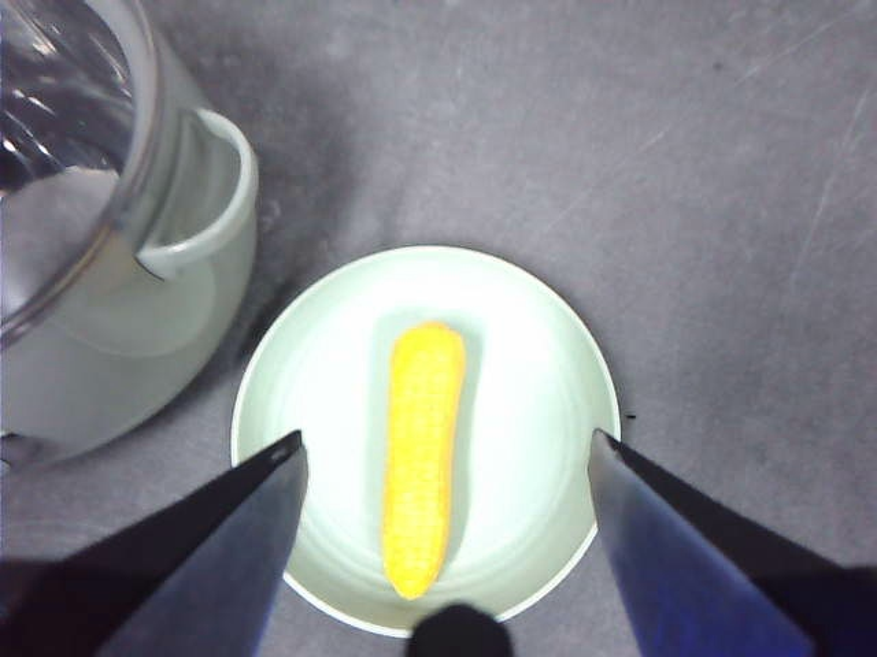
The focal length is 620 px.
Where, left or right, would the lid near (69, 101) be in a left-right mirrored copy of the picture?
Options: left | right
right
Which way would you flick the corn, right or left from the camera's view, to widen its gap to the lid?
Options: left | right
right
